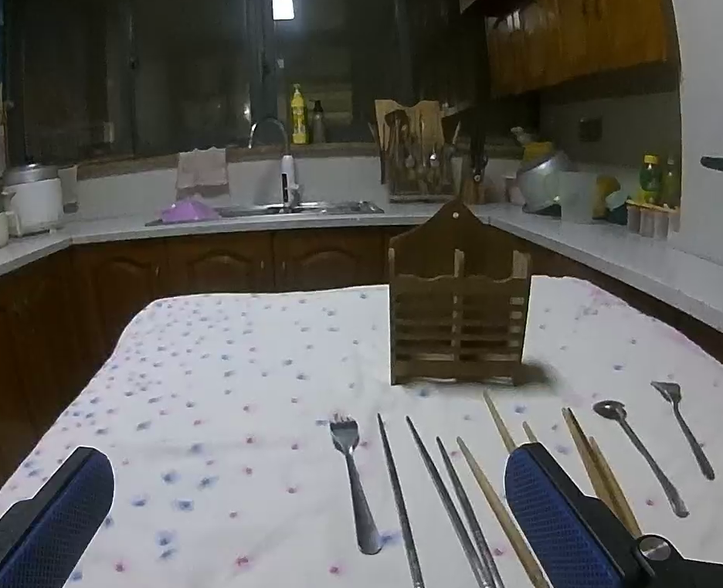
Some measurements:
what depth is the spot at 628,398 at
Tell me briefly.
The spot at 628,398 sits 0.44 m from the camera.
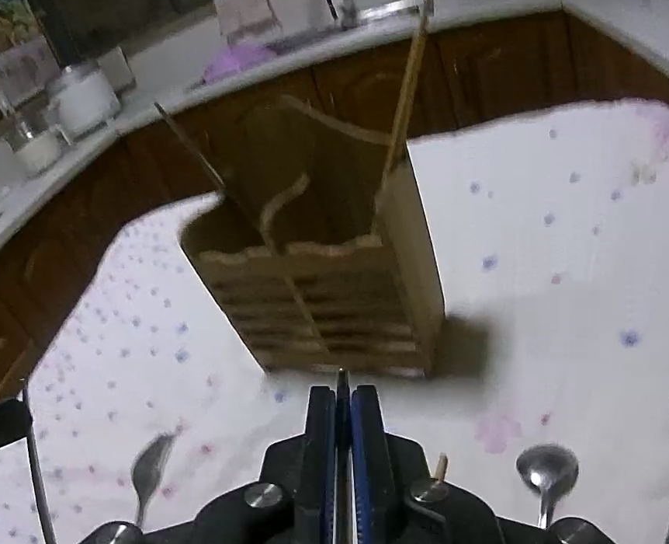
what depth is the spot at 52,238 at
Tell me briefly.
The spot at 52,238 sits 1.18 m from the camera.
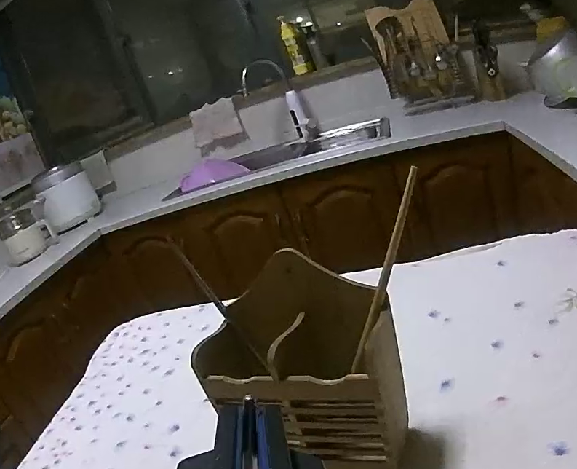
what depth is the spot at 262,340 at
Tell me briefly.
The spot at 262,340 sits 0.37 m from the camera.
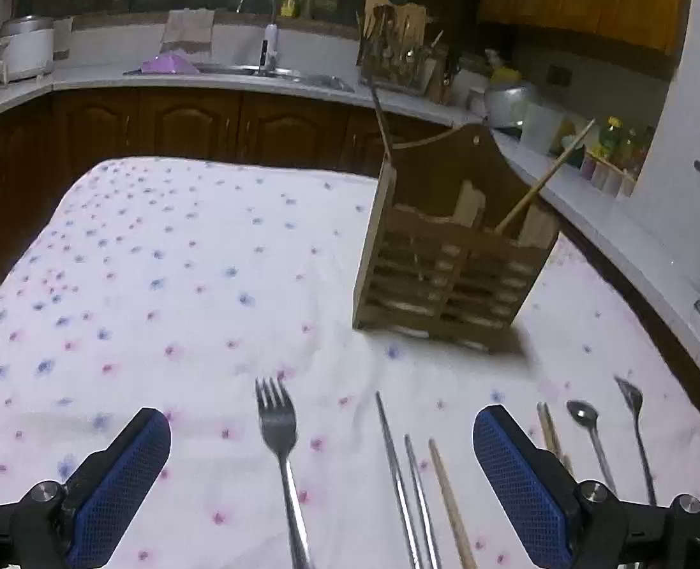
what depth is the spot at 350,148 at
Tell me briefly.
The spot at 350,148 sits 1.29 m from the camera.
